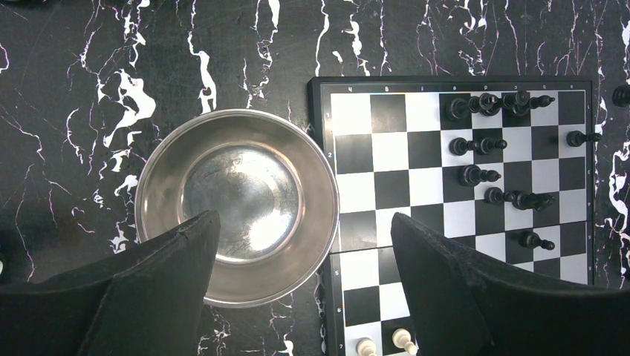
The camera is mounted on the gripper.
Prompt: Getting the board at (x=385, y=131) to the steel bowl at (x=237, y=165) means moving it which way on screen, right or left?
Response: Left

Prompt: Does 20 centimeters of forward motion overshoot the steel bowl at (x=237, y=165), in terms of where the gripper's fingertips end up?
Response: Yes

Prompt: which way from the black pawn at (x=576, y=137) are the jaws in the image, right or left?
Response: Left

